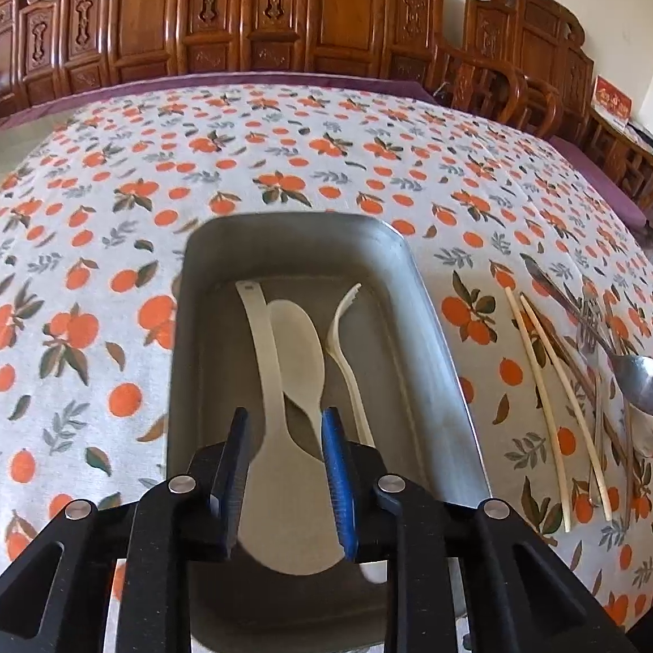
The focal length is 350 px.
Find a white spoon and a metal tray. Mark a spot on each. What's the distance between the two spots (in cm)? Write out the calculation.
White spoon: pixel (302, 366), depth ≈ 18.7 cm
Metal tray: pixel (248, 611), depth ≈ 12.2 cm
Difference across the image ≈ 11.4 cm
Depth difference = 18.7 - 12.2 = 6.5 cm
Distance = √(difference across the image² + depth difference²) = √(11.4² + 6.5²) = 13.1 cm
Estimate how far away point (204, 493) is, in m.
0.075
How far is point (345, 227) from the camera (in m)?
0.201
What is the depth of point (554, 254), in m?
0.287
